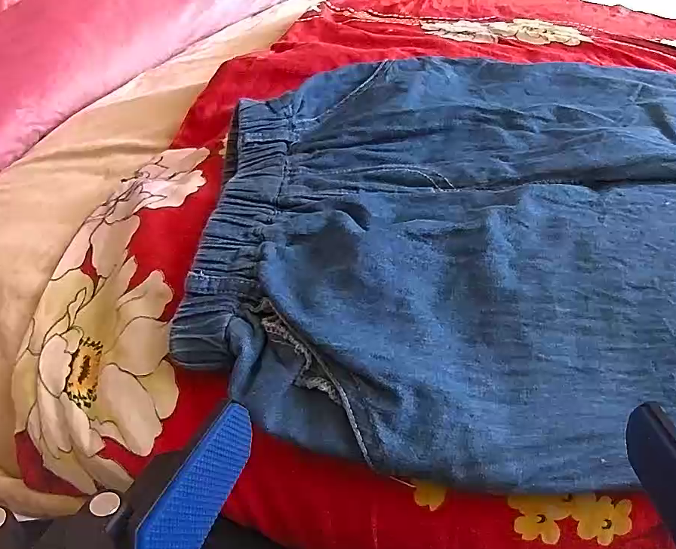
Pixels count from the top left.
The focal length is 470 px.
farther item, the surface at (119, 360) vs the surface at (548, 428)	surface at (119, 360)
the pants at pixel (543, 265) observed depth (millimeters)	206
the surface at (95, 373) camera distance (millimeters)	230
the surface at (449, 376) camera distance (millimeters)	178
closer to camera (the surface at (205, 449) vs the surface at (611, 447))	surface at (205, 449)
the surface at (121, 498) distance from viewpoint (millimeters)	77
